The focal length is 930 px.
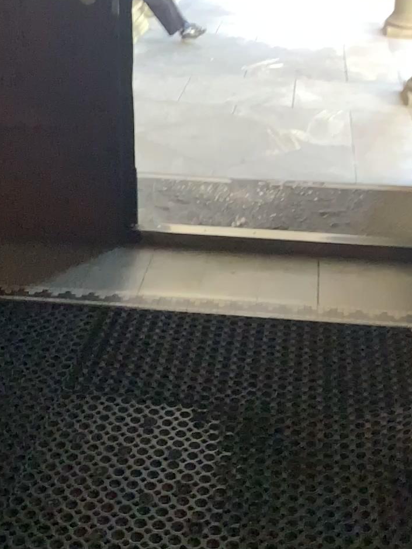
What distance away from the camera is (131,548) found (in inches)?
82.0

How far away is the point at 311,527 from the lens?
84.1 inches

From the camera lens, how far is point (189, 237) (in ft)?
11.5

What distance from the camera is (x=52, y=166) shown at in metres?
3.38

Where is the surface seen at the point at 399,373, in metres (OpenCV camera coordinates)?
(0.55, 0.28, 2.70)

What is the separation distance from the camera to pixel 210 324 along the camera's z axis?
2928 millimetres

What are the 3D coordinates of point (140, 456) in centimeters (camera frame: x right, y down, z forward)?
(-16, 45, 237)

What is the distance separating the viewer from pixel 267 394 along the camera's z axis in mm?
2617

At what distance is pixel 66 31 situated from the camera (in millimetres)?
3155

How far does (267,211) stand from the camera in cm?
366

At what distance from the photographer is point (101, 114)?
325cm

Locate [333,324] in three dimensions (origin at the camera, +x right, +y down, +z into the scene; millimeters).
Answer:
(398, 156, 2944)
